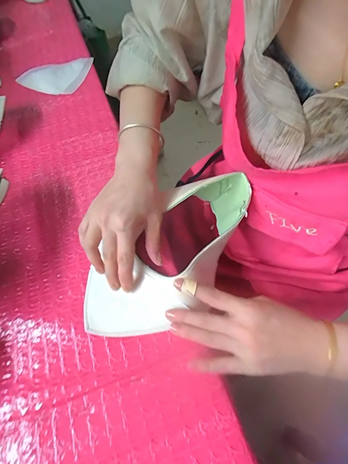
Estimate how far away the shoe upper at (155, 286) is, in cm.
30.4
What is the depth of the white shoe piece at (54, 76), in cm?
46.8
